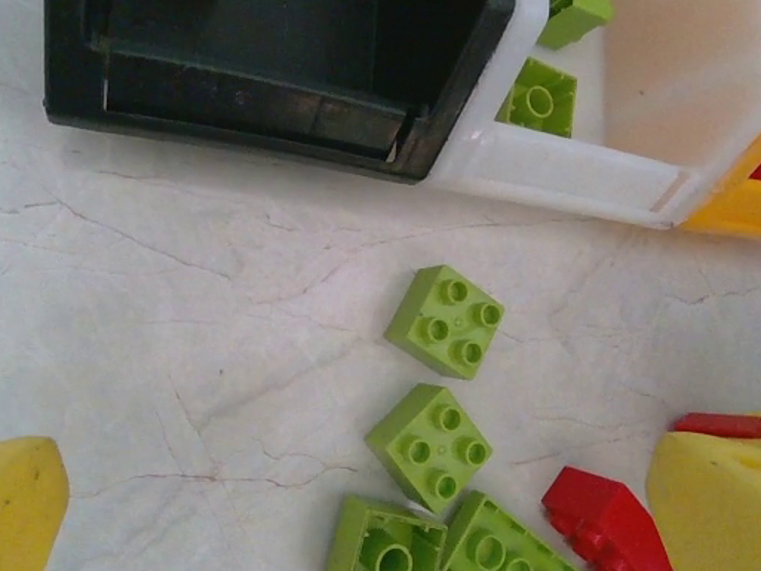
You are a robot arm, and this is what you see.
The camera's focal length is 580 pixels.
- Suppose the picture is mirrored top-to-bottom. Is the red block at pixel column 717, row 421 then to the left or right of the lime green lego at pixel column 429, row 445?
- Right
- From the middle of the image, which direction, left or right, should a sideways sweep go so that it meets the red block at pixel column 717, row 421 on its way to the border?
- Right
